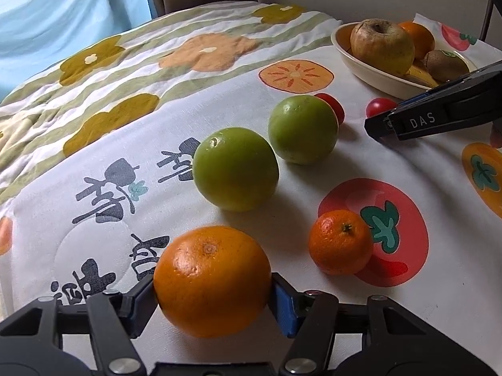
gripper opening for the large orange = 54 millimetres.
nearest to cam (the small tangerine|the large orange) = The large orange.
